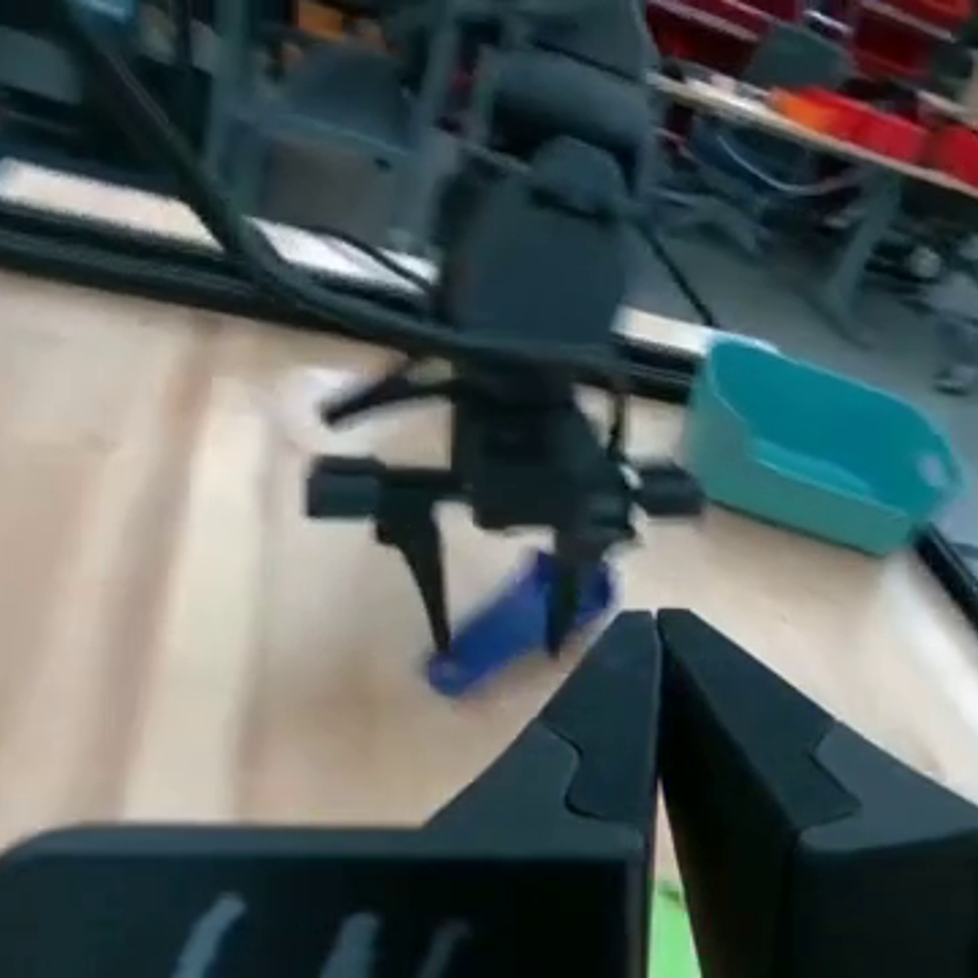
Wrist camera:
Q1. teleop here, will the basket at (816, 452) fit between the pads at 480mm open?
A1. Yes.

